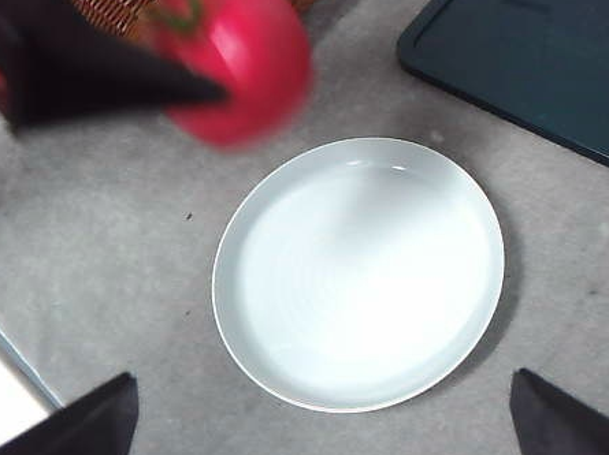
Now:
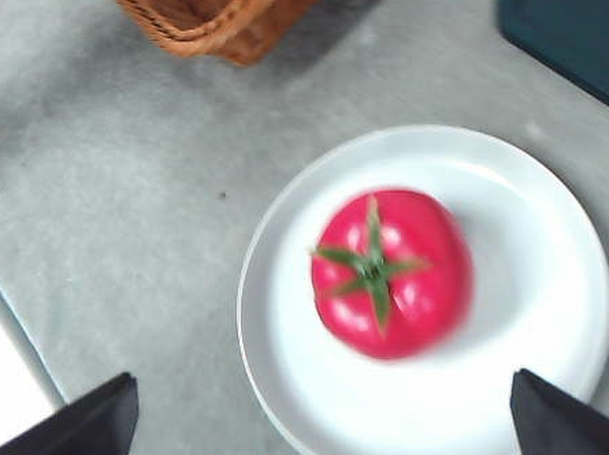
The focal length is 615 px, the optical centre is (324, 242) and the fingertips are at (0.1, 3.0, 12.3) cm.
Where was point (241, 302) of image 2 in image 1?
[215, 293]
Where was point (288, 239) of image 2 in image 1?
[248, 242]
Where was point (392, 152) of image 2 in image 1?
[327, 162]
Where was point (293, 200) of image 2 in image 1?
[250, 209]
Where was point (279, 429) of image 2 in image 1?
[258, 386]
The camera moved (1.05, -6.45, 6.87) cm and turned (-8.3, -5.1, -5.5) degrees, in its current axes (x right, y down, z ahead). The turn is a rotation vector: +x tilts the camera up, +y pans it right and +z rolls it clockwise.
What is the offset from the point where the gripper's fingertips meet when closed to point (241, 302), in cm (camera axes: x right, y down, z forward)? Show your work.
In image 1: (215, 293)
Lens distortion: small
With the camera's turn undone = (215, 293) rotated by (8.3, 5.1, 5.5) degrees = (271, 196)
Parallax in y = 196 − 302 = -106 px
Pixels from centre = 196 − 242 = -46 px
Depth = (focal length × move down − pixels from centre × move ahead) ÷ parallax = (615 × (-6.45) − (-46) × 6.87) ÷ (-106) = (-3966.75 − (-316.02)) ÷ (-106) = -3650.73 ÷ (-106) = 34.4 cm
Right of the camera = (x − centre x) × depth ÷ focal length = (241 − 324) × 34.4 ÷ 615 = -4.6 cm
Down from the camera = (y − centre y) × depth ÷ focal length = (302 − 242) × 34.4 ÷ 615 = 3.4 cm
From the fingertips = (right, down, depth) − fingertips = (-4.6, 3.4, 34.4) − (0.1, 3.0, 12.3) = (-4.7, 0.4, 22.1) cm
Would closing now pinch that exact spot? no
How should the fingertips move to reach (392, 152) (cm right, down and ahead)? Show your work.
In image 1: (327, 162)
Lens distortion: small
With the camera's turn undone = (327, 162) rotated by (8.3, 5.1, 5.5) degrees = (395, 72)
Parallax in y = 72 − 152 = -80 px
Pixels from centre = 72 − 242 = -170 px
Depth = (focal length × move down − pixels from centre × move ahead) ÷ parallax = (615 × (-6.45) − (-170) × 6.87) ÷ (-80) = (-3966.75 − (-1167.9)) ÷ (-80) = -2798.85 ÷ (-80) = 35.0 cm
Right of the camera = (x − centre x) × depth ÷ focal length = (392 − 324) × 35.0 ÷ 615 = 3.9 cm
Down from the camera = (y − centre y) × depth ÷ focal length = (152 − 242) × 35.0 ÷ 615 = -5.1 cm
From the fingertips = (right, down, depth) − fingertips = (3.9, -5.1, 35.0) − (0.1, 3.0, 12.3) = (3.8, -8.1, 22.7) cm
Would closing now pinch that exact spot? no
